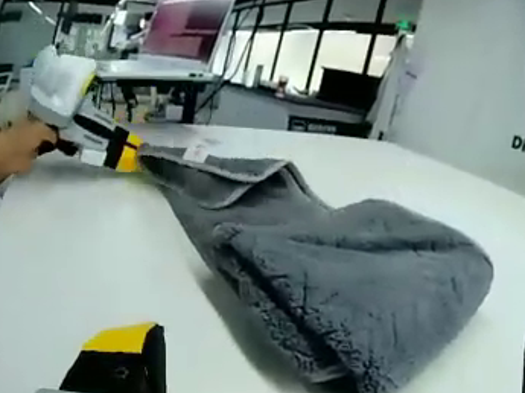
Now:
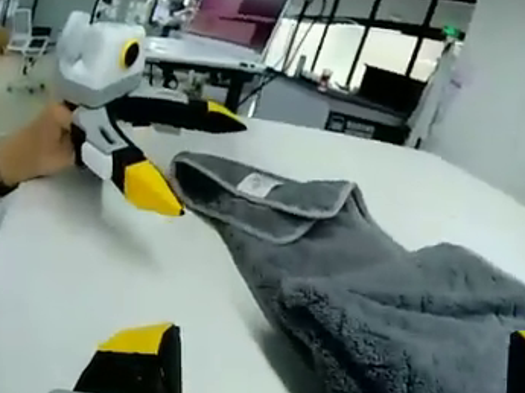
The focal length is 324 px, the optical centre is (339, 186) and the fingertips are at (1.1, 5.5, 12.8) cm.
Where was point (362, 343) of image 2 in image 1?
[269, 261]
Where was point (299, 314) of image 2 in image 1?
[225, 251]
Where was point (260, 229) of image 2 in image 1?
[203, 199]
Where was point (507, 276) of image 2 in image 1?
[427, 220]
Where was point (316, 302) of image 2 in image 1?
[234, 235]
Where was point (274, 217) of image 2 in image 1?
[214, 186]
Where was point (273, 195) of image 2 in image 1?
[209, 161]
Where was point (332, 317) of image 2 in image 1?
[245, 244]
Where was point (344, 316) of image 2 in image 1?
[255, 243]
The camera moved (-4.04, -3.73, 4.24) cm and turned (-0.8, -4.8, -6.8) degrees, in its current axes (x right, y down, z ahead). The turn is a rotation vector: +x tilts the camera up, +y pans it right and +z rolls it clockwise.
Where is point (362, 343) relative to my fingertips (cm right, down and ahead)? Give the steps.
In image 1: (269, 261)
Lens distortion: too large to triangulate
Depth ≈ 13.7 cm
Right of the camera ≈ 1.1 cm
Down from the camera ≈ 7.3 cm
From the fingertips = (right, down, depth) - fingertips = (1.1, 7.3, 13.7) - (1.1, 5.5, 12.8) = (0.0, 1.8, 0.9) cm
Between the fingers? maybe
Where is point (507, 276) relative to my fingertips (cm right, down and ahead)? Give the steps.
In image 1: (427, 220)
Lens distortion: too large to triangulate
Depth ≈ 23.1 cm
Right of the camera ≈ 13.7 cm
Down from the camera ≈ 7.4 cm
From the fingertips = (right, down, depth) - fingertips = (13.7, 7.4, 23.1) - (1.1, 5.5, 12.8) = (12.6, 1.9, 10.3) cm
Between the fingers? no
